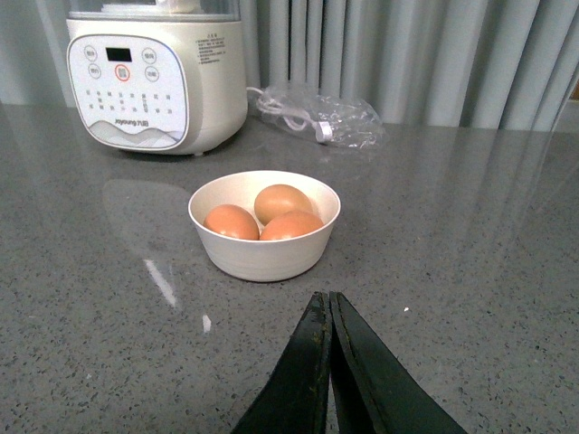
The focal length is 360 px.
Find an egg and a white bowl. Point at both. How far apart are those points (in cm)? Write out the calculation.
Egg: at (230, 221), depth ≈ 27.3 cm
White bowl: at (258, 261), depth ≈ 25.3 cm
Offset across the image ≈ 3.7 cm
Depth offset = 27.3 − 25.3 = 2.0 cm
Straight-line distance = √(offset across the image² + depth offset²) = √(3.7² + 2.0²) = 4.2 cm
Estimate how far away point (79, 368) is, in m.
0.206
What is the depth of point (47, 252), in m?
0.307
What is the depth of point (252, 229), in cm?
27.7
